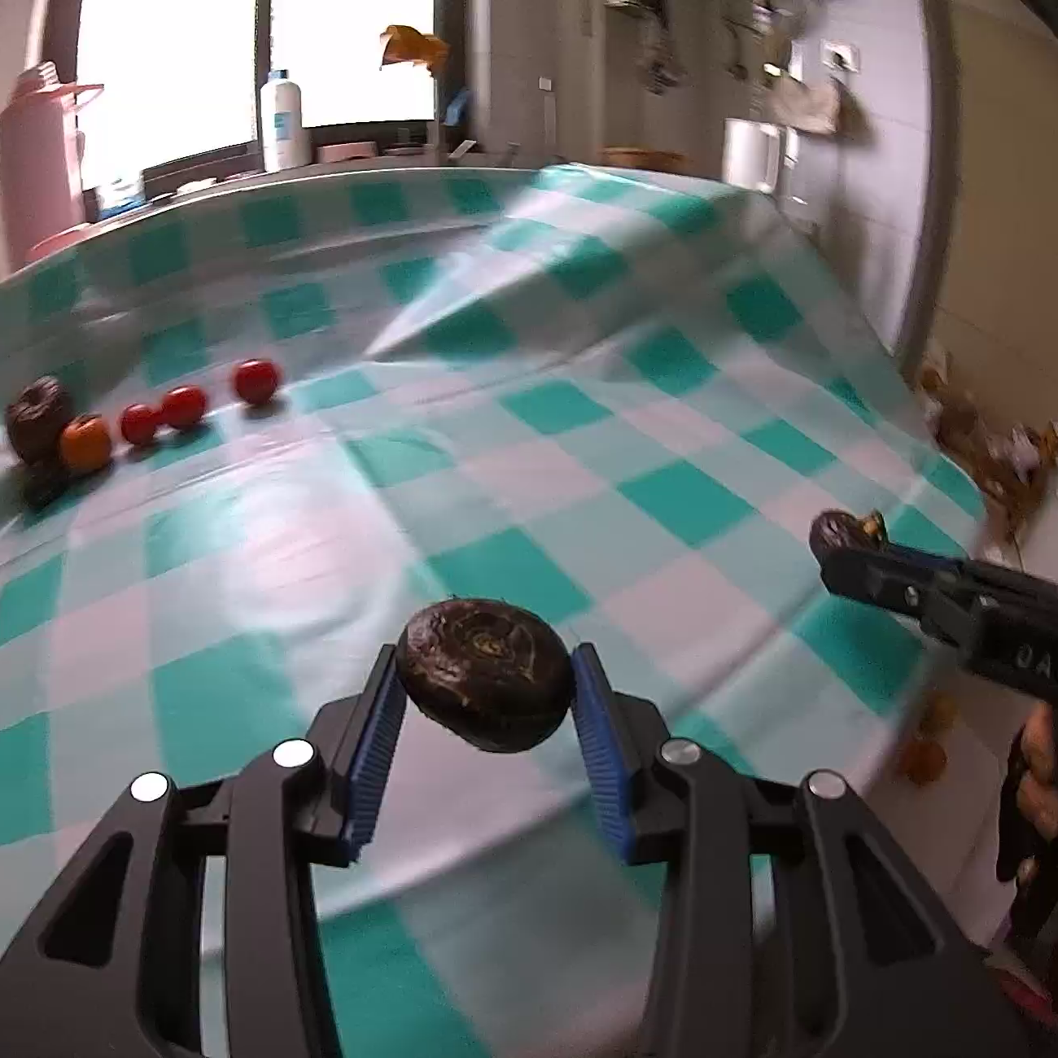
To find the dark fruit located at (481, 666) in the image after spotting the bottle located at (286, 148), should I look left or right?

right

Suppose the wrist-camera picture is spun 180 degrees. Of the dark fruit located at (481, 666) or the bottle located at (286, 148), which ends up closer to the image's bottom?

the bottle

Cutting the photo along a vertical line between the bottle located at (286, 148) and the dark fruit located at (481, 666), which half, left or right, would the dark fruit located at (481, 666) end up in?

right

